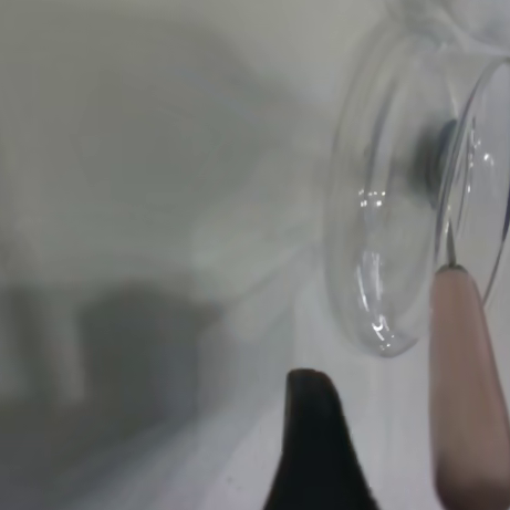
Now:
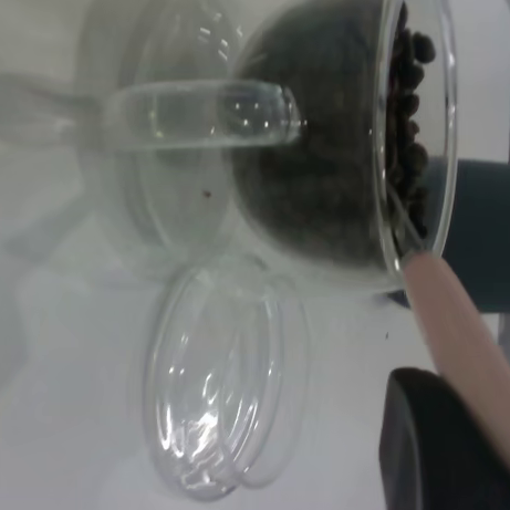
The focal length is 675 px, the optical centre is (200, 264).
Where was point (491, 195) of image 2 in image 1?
out of view
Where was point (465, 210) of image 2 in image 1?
out of view
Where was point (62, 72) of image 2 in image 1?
out of view
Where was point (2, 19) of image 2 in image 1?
out of view
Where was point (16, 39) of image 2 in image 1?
out of view
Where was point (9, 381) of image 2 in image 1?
[222, 35]
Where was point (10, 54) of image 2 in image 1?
out of view
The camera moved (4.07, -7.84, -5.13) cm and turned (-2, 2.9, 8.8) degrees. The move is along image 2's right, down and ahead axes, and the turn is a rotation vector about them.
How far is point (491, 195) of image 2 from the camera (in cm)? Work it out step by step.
Match in image 1: out of view, so can't triangulate
Depth by eye ≈ 36.1 cm
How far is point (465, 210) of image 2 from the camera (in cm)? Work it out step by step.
Match in image 1: out of view, so can't triangulate
Depth by eye ≈ 36.3 cm
